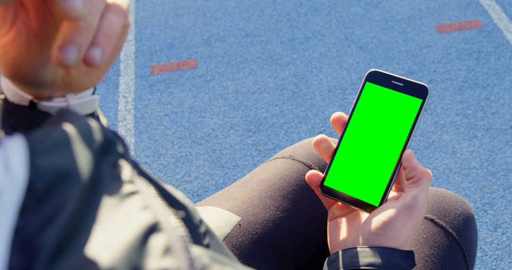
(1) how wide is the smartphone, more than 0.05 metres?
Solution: Yes.
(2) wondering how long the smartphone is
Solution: Estimated 0.13 metres.
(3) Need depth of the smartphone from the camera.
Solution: 0.61 metres, roughly.
